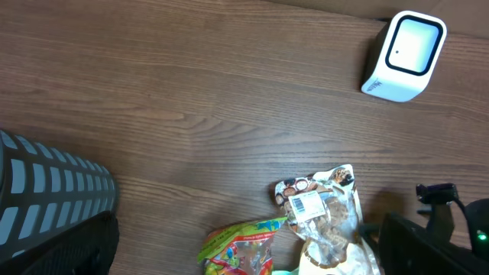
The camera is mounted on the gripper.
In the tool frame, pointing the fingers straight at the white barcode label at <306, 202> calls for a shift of 100 millimetres right and 199 millimetres down.
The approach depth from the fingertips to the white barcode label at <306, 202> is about 245 millimetres.
